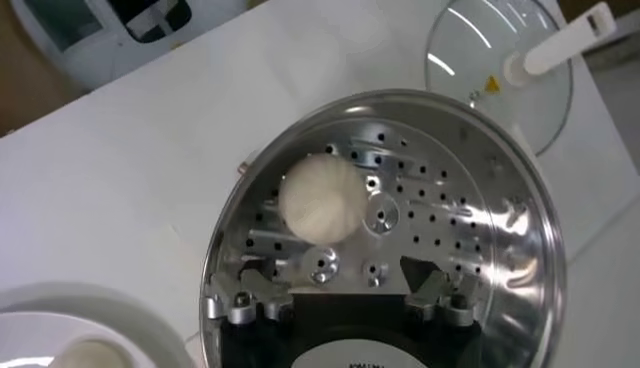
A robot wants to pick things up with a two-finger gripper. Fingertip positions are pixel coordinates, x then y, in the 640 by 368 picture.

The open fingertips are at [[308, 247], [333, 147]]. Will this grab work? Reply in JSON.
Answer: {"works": false, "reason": "blocked"}

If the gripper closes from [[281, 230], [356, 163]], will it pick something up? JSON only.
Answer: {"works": true}

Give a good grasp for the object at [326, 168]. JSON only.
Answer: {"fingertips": [[276, 224], [365, 175]]}

